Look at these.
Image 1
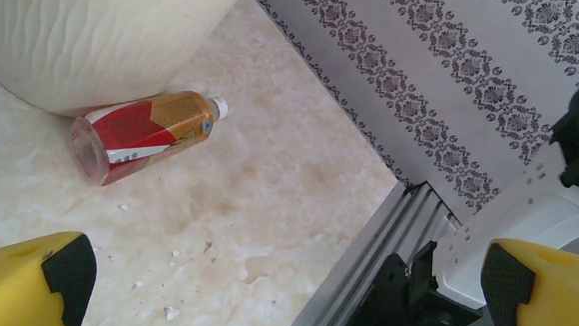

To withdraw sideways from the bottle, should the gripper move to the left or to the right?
right
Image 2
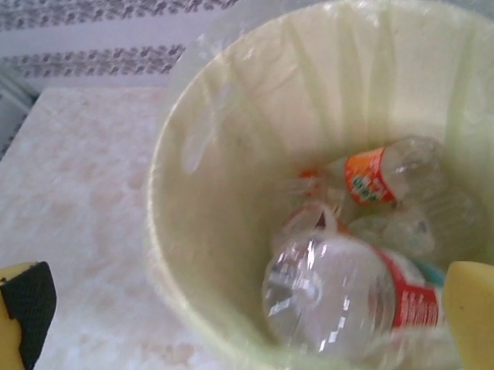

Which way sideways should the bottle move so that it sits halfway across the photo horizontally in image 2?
left
